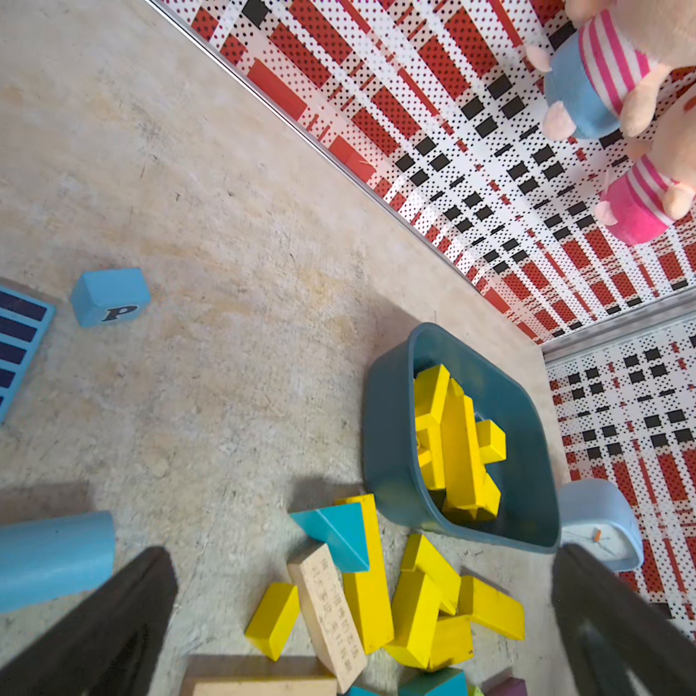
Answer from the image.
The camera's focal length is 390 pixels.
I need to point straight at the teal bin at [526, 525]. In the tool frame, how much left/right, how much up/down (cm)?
Right by 17.8 cm, then down by 26.5 cm.

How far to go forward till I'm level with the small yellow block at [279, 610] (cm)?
6.7 cm.

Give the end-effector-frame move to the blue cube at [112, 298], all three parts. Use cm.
Left by 12.7 cm, then up by 1.7 cm, then forward by 12.6 cm.

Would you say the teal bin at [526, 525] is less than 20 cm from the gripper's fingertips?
Nope.

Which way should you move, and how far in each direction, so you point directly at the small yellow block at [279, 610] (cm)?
Left by 4.4 cm, then down by 13.0 cm.

